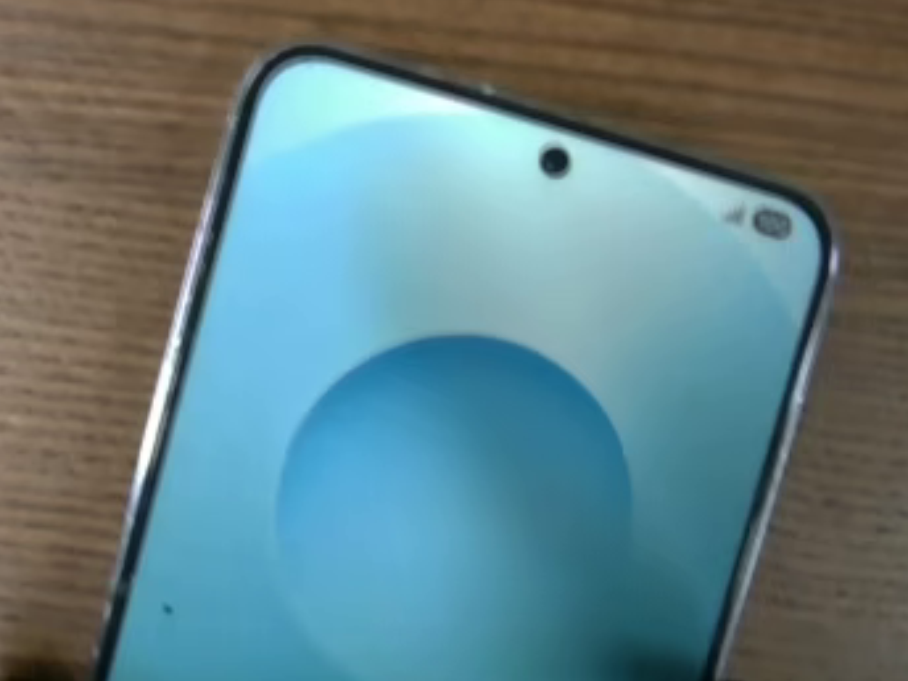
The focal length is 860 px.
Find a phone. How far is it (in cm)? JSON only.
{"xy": [502, 312], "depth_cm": 9.7}
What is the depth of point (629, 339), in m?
0.098
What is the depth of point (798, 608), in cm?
11.1
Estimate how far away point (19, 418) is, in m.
0.100
